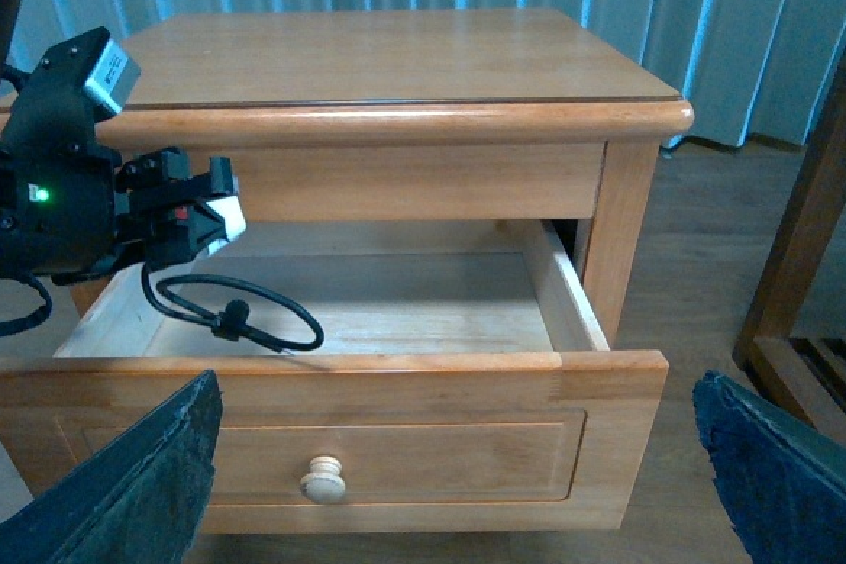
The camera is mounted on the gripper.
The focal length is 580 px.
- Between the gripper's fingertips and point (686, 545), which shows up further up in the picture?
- The gripper's fingertips.
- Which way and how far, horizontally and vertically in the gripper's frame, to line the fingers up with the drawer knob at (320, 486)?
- Left 5.3 cm and down 20.4 cm.
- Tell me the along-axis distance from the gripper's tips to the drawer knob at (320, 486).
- 13.9 cm.
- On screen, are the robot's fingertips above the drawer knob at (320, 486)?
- Yes.
